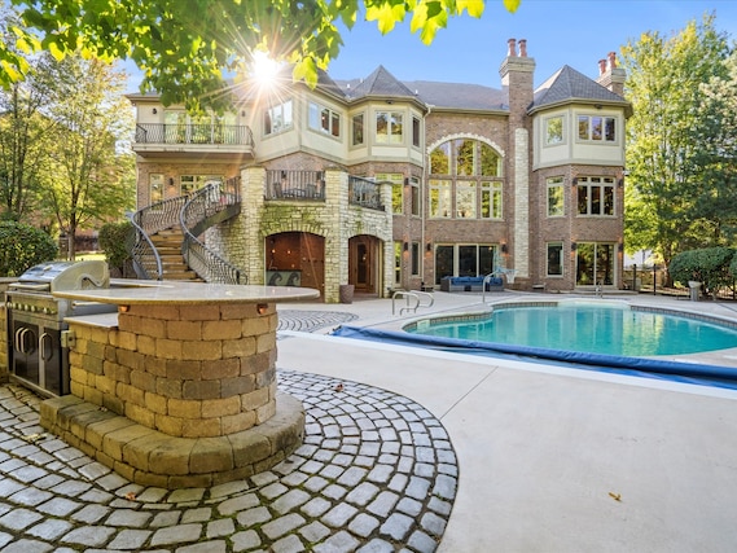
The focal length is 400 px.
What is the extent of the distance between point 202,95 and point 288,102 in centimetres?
1260

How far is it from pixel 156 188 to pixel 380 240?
33.6 feet

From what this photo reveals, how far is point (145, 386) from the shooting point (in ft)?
8.18

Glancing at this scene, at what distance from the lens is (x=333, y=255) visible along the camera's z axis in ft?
40.7

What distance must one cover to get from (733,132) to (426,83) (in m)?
13.8

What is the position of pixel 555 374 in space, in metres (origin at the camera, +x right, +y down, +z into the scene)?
(2.03, 1.07, 4.34)

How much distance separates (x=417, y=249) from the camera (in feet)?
61.0

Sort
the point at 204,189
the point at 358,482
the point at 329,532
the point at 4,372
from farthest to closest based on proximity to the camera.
the point at 204,189
the point at 4,372
the point at 358,482
the point at 329,532

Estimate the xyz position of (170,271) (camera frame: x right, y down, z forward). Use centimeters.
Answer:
(-518, -14, 1029)

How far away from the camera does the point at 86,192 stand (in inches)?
708

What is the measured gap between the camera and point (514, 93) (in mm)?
18987

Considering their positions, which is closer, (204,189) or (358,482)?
(358,482)

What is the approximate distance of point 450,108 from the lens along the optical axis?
1842cm

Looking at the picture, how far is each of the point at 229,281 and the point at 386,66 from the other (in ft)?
44.9

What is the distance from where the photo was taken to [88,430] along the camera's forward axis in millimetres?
2501

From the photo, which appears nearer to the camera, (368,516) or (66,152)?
(368,516)

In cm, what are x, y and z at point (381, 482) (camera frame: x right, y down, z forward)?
(7, 115, 222)

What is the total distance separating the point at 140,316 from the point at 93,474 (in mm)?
932

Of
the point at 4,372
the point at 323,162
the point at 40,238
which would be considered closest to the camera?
the point at 4,372

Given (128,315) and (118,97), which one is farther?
(118,97)

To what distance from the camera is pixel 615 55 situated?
19939 mm

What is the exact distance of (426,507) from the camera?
2.01 m

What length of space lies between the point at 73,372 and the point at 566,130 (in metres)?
19.7
